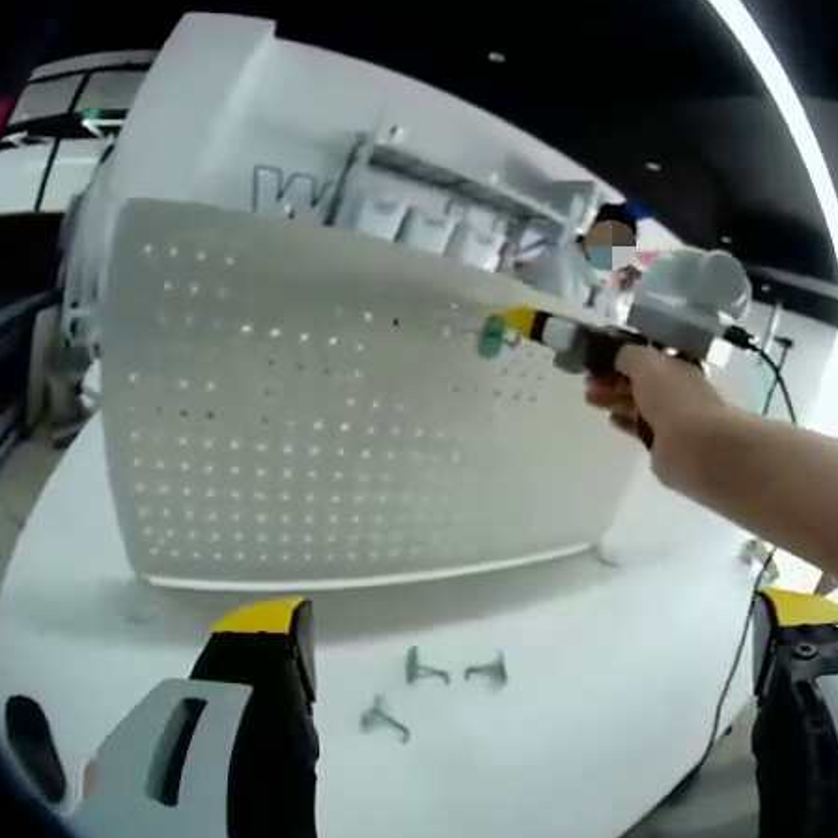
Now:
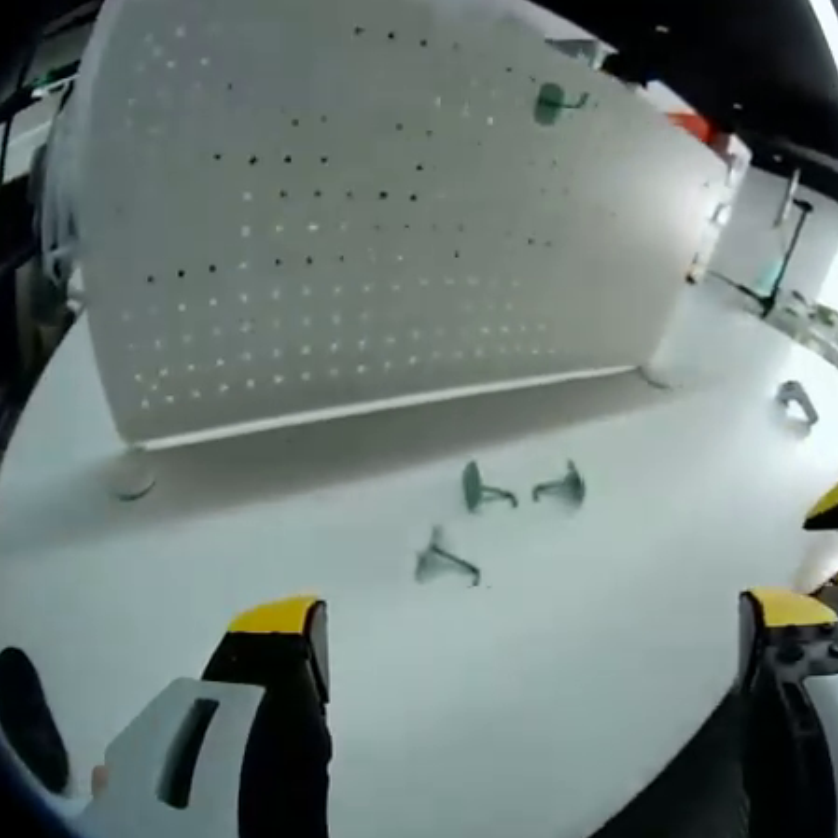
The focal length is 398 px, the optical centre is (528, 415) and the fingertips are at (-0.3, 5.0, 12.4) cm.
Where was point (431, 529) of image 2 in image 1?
[373, 697]
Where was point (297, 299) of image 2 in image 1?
[278, 479]
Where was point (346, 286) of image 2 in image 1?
[319, 472]
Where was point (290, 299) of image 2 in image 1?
[272, 478]
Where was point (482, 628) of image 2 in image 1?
[408, 774]
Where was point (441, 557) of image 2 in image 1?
[381, 718]
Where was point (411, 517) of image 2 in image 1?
[359, 684]
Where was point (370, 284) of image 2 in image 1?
[339, 473]
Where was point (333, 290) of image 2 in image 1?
[308, 474]
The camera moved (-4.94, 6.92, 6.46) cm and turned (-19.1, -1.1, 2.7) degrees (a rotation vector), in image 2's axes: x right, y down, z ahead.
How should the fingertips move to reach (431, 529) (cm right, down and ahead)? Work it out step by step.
In image 1: (373, 697)
Lens distortion: too large to triangulate
Estimated depth ≈ 28.0 cm
Right of the camera ≈ -7.1 cm
Down from the camera ≈ 8.4 cm
From the fingertips = (right, down, depth) - fingertips = (-7.1, 8.4, 28.0) - (-0.3, 5.0, 12.4) = (-6.8, 3.4, 15.6) cm
Between the fingers? no
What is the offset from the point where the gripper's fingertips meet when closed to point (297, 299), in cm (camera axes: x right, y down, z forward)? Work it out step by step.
In image 1: (278, 479)
Lens distortion: too large to triangulate
Estimated depth ≈ 26.2 cm
Right of the camera ≈ -17.9 cm
Down from the camera ≈ -9.0 cm
From the fingertips = (right, down, depth) - fingertips = (-17.9, -9.0, 26.2) - (-0.3, 5.0, 12.4) = (-17.6, -14.0, 13.8) cm
Between the fingers? no
